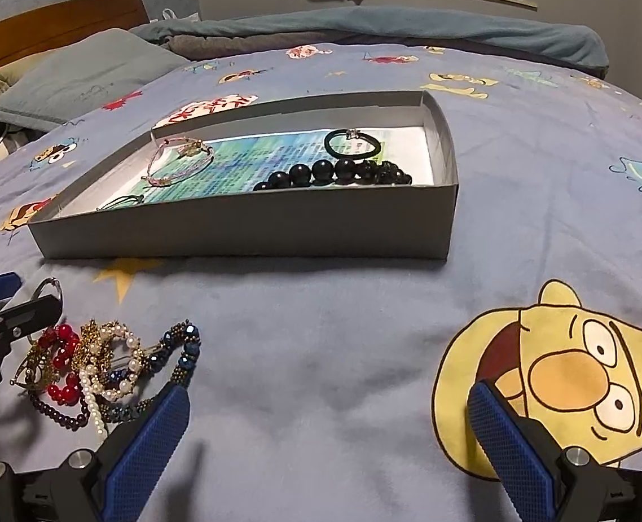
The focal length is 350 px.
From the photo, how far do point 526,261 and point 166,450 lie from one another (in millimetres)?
162

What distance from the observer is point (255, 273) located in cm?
16.5

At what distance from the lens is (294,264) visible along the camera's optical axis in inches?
6.38

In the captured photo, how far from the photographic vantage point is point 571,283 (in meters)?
0.128

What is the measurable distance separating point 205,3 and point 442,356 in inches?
108.00

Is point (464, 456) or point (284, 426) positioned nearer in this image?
point (464, 456)

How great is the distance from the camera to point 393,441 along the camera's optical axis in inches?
4.37

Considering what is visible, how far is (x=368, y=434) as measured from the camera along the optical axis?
114 mm

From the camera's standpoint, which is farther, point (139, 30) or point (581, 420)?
point (139, 30)

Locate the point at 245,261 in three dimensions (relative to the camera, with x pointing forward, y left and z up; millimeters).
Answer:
(171, 38, 0)

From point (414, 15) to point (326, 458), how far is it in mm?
1290

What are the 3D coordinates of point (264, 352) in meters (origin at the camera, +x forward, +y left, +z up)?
(0.139, 0.023, -0.038)

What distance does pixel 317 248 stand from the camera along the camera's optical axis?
15.8cm

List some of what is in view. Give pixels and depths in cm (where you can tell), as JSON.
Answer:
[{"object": "grey box", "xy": [245, 236], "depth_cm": 16.1}, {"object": "wooden headboard", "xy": [20, 33]}, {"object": "blue cartoon bedspread", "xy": [330, 315], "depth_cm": 14.1}]

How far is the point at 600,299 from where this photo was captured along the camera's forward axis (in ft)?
0.397

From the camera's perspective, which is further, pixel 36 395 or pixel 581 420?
pixel 36 395

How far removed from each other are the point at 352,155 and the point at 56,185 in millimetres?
390

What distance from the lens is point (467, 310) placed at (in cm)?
13.1
